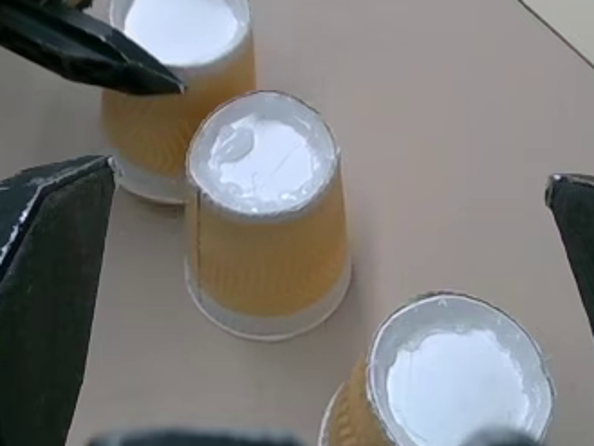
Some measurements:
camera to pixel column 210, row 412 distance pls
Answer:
~28.3 centimeters
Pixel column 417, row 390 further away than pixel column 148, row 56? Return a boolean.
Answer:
false
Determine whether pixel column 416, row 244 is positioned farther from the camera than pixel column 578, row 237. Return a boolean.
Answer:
true
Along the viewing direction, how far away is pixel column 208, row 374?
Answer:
~29.1 centimeters
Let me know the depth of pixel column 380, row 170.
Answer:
~34.2 centimeters
